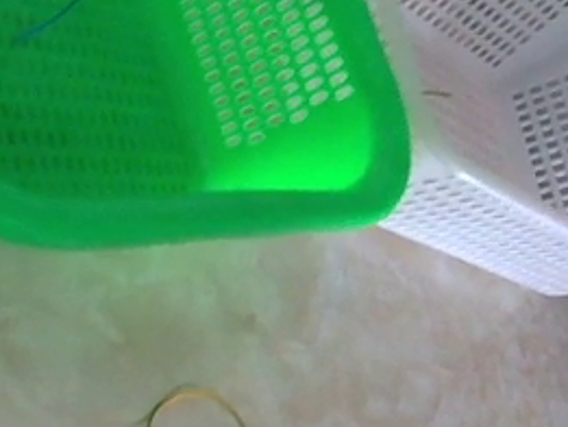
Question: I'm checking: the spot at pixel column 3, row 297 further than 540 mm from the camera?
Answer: Nope.

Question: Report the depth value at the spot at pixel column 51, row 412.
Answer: 308 mm.

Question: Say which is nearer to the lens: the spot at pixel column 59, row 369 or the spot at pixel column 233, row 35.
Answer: The spot at pixel column 59, row 369.

